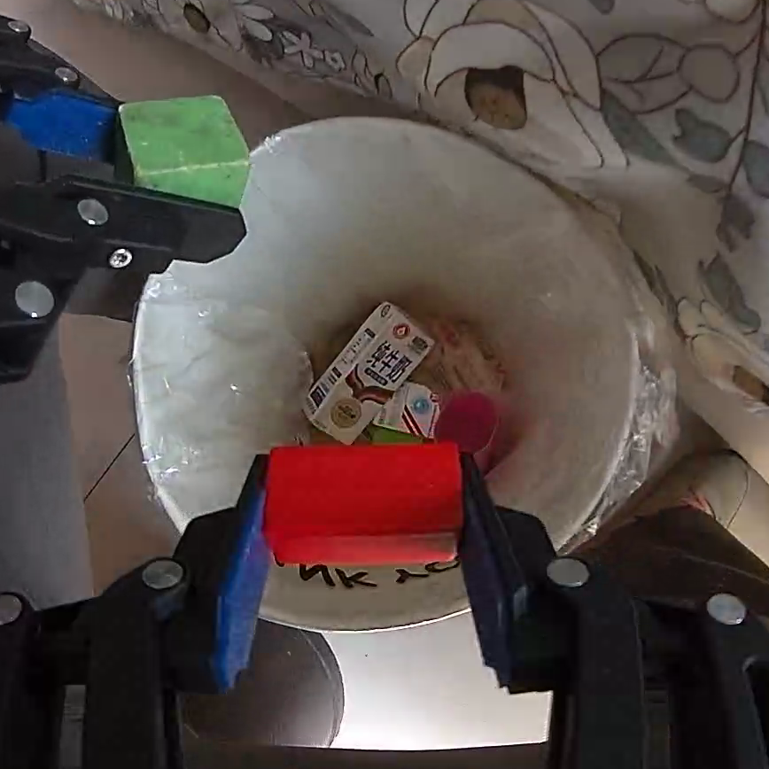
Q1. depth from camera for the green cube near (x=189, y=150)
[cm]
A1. 12 cm

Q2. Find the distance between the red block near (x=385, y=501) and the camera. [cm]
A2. 10 cm

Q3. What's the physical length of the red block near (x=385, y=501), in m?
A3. 0.04 m

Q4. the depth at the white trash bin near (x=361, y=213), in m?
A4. 0.35 m

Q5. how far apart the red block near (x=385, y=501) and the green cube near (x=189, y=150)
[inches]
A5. 4 in

